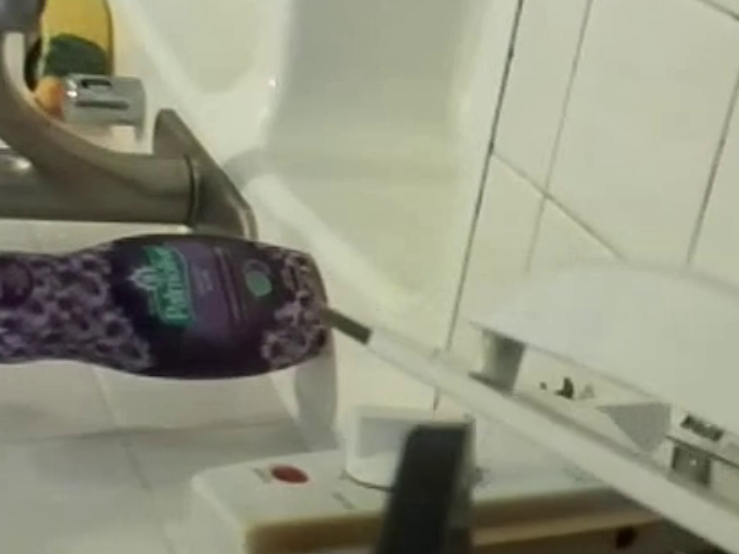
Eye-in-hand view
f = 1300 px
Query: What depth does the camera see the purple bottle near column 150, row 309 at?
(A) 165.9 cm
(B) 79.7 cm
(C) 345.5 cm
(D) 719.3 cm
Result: (B) 79.7 cm
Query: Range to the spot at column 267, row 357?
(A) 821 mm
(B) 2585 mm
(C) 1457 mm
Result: (A) 821 mm
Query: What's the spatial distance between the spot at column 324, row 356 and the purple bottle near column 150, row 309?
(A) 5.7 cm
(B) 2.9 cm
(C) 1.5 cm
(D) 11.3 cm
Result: (D) 11.3 cm
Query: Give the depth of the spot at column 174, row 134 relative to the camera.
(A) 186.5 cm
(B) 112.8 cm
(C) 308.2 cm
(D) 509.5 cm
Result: (B) 112.8 cm
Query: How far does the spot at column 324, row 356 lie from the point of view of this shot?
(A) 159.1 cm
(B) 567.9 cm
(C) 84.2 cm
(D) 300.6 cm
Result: (C) 84.2 cm
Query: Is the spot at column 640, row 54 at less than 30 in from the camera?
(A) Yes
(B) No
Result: (A) Yes
